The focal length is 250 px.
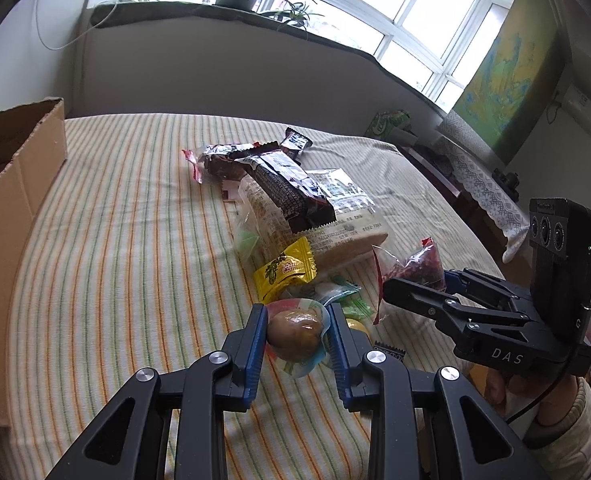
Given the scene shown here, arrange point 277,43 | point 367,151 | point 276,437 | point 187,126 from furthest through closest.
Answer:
point 277,43, point 367,151, point 187,126, point 276,437

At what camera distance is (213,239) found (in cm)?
17.1

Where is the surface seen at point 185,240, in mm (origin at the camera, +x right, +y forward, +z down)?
(-76, 160, 0)

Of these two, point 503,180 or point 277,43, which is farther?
point 503,180

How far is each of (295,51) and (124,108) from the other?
1.759ft

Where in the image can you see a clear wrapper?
(295, 332)

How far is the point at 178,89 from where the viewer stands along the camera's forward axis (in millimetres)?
557

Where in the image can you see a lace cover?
[487, 196]

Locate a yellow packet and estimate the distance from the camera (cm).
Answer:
(285, 269), 13.2 cm

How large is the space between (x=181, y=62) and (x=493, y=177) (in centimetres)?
160.6

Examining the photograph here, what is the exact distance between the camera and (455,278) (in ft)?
0.574

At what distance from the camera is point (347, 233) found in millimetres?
175

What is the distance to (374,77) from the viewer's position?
0.746m

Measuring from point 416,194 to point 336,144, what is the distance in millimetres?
161

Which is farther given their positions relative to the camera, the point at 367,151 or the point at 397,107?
the point at 397,107

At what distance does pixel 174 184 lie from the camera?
193mm

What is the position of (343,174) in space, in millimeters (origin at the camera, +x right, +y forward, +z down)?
(44, 221, -61)

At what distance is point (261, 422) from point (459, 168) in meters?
1.392

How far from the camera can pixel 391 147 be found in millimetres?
506

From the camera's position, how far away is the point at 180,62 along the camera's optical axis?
1.625ft
